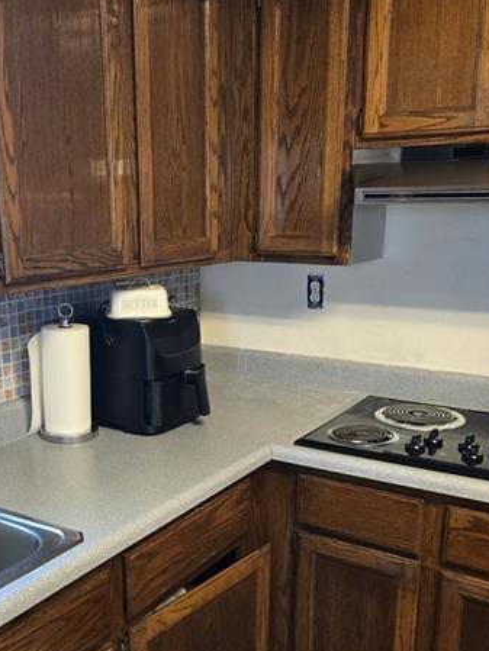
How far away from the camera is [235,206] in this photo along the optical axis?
7.19 feet

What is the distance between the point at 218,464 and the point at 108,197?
688 millimetres

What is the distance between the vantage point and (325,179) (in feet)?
6.73

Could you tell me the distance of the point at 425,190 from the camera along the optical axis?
5.91ft

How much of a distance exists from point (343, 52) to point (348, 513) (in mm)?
1204

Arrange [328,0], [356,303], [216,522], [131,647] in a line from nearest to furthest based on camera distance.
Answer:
1. [131,647]
2. [216,522]
3. [328,0]
4. [356,303]

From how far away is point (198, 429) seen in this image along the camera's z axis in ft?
6.46

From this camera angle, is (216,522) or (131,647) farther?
(216,522)

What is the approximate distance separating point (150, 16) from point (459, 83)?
767 mm

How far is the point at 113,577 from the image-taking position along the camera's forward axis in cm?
137

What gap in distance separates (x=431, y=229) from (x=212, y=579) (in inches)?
48.2

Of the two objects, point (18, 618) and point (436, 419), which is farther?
point (436, 419)

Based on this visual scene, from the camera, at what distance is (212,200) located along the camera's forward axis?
2104 millimetres

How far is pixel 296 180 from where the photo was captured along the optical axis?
2.10m

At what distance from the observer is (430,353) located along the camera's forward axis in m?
2.26

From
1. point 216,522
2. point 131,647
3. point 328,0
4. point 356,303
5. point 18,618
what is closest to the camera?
point 18,618

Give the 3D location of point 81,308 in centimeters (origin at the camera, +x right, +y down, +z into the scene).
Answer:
(-47, -5, 208)

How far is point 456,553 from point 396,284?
890 mm

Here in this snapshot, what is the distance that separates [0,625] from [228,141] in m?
1.49

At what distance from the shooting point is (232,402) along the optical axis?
88.6 inches

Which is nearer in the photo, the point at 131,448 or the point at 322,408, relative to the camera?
the point at 131,448

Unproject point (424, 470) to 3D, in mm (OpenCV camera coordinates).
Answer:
(431, 350, 1720)

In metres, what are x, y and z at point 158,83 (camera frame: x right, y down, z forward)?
(-0.22, -0.60, 1.87)
